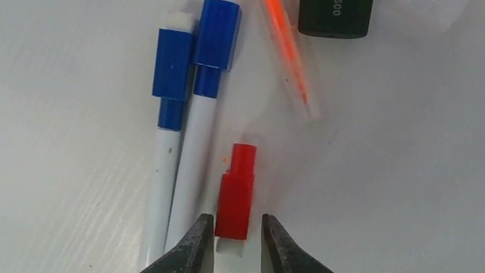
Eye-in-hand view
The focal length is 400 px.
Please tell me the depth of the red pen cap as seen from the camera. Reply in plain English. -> 14.5 cm or so.
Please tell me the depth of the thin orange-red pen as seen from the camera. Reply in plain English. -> 13.8 cm or so.
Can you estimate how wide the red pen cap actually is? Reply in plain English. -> It's about 1.2 cm across.
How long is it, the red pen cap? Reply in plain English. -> It comes to about 3.6 cm.
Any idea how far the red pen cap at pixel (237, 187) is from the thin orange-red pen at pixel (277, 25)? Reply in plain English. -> Estimated: 5.9 cm.
